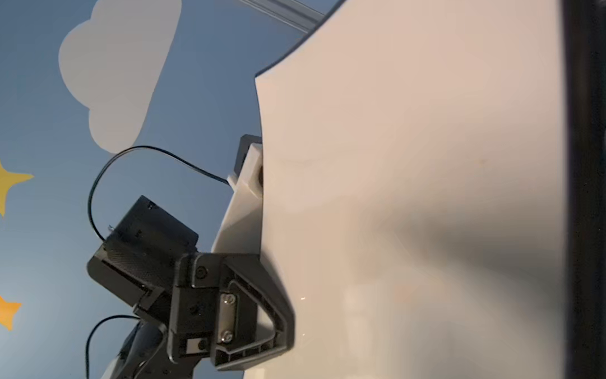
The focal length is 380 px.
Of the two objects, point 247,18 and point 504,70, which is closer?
point 504,70

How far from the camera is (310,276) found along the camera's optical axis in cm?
16.8

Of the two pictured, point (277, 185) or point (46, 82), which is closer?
point (277, 185)

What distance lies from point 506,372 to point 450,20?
65mm

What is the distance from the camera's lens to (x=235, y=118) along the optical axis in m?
0.747

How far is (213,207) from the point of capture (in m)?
0.750

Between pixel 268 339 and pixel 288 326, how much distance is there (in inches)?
0.94

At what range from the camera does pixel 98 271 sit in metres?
0.303

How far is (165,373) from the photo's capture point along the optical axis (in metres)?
0.321

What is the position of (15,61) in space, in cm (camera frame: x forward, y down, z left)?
(66.0, -20.3, 48.4)

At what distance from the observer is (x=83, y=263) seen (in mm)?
711

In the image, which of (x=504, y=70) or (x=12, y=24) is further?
(x=12, y=24)

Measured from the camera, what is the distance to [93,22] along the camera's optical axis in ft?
2.229

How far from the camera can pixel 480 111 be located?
0.059 meters

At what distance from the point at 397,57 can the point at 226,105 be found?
2.281ft

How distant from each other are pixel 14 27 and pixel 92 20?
12.0 centimetres

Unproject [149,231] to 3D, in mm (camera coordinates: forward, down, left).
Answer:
(297, 30, 117)

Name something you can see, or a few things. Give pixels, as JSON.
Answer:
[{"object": "plate", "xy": [412, 163]}]
